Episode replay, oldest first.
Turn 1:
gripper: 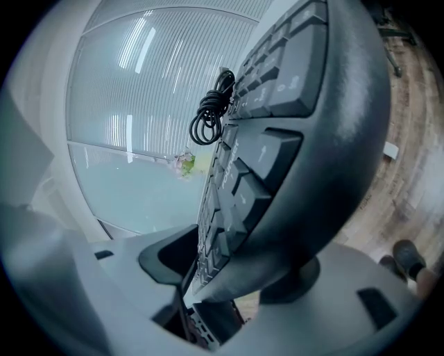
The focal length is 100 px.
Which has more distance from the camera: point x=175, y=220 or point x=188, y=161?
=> Point x=175, y=220
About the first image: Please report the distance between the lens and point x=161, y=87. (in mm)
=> 435 millimetres
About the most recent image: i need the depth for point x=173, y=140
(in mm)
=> 601 millimetres
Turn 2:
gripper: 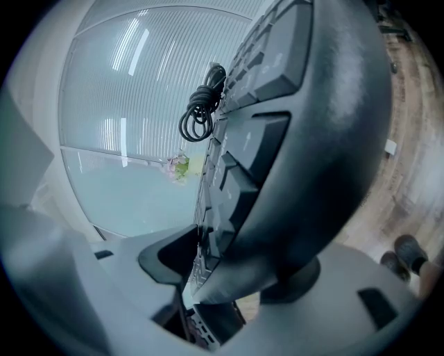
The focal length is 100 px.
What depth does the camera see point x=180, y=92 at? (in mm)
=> 453 millimetres
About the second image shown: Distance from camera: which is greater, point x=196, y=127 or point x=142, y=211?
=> Point x=142, y=211
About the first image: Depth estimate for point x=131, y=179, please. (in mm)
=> 669 millimetres
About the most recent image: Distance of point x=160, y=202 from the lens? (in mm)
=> 754 millimetres
